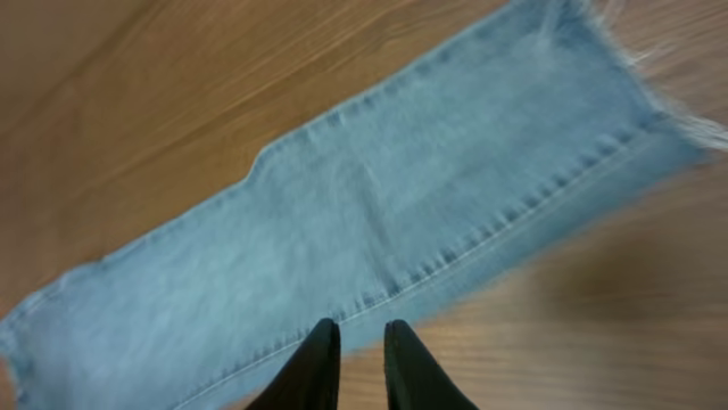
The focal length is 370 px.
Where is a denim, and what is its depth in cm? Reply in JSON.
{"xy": [407, 195], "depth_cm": 25.3}
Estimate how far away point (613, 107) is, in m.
0.193
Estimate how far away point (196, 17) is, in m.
0.368
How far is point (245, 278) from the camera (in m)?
0.333
